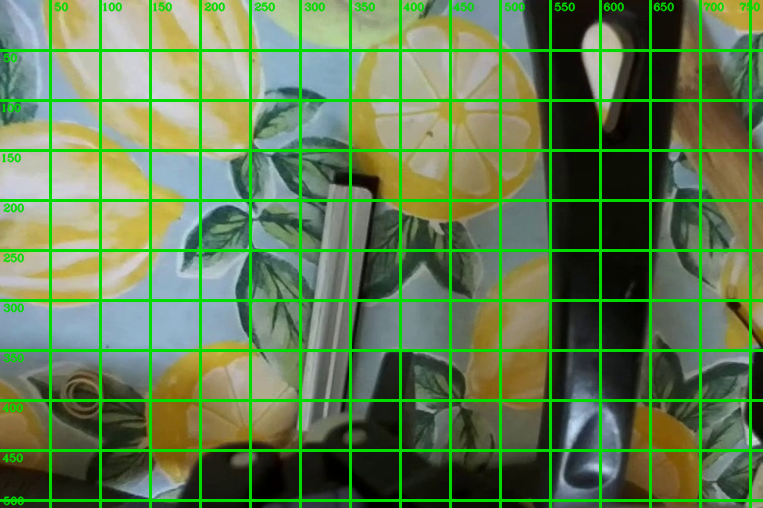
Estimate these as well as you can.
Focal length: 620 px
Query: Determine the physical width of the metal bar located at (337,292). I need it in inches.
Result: 0.7
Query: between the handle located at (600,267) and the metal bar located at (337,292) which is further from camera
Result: metal bar
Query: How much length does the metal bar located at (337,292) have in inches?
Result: 4.0
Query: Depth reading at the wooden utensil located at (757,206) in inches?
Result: 10.4
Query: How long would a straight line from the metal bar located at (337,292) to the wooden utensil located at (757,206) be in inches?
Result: 7.1
